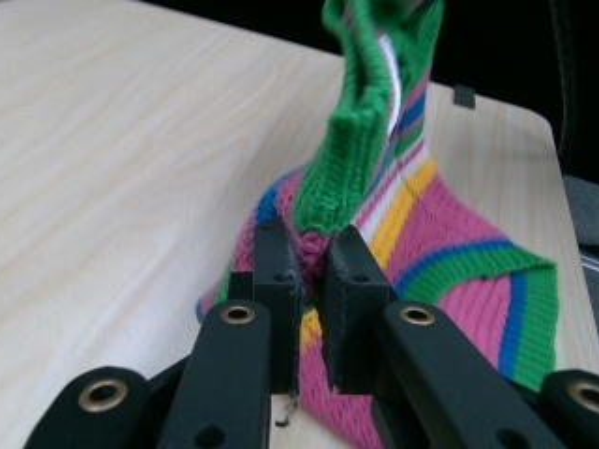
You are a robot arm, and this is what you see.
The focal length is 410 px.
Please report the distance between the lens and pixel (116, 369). Roughly 5.9 centimeters.
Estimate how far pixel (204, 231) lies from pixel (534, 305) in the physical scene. Roughly 18.2 centimeters.
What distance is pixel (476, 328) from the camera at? Roughly 20.7 centimeters.
